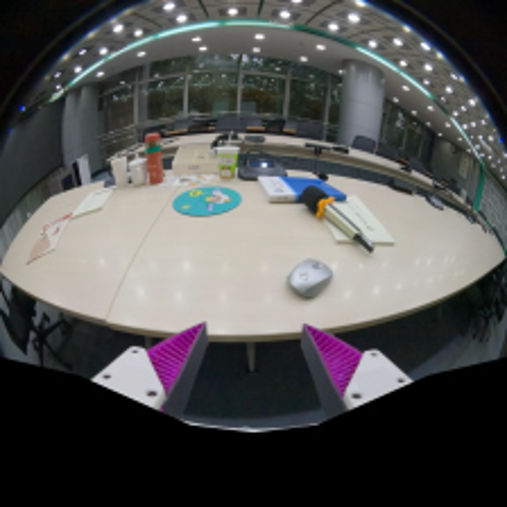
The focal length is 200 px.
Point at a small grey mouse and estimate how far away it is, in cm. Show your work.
Pixel: (308, 277)
Edges: (298, 265), (322, 289)
Size in the image = sqrt((322 - 298)**2 + (289 - 265)**2) = 34 px
Real size ~ 6.0 cm
Depth = focal length * real size / size in the image = 200 * 6.0 / 34 = 35.3 cm
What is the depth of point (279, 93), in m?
4.004
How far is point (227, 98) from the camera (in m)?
3.860
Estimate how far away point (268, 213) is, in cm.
55.3
